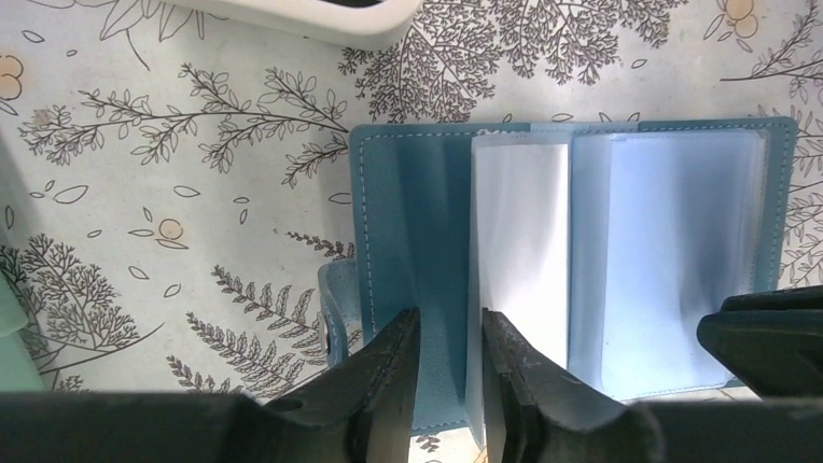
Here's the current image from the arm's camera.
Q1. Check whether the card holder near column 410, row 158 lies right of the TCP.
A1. No

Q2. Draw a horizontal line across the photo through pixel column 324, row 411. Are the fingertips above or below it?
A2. Above

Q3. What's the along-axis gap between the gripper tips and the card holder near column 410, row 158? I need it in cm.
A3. 3.9 cm

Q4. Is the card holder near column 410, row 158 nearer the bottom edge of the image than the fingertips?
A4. No

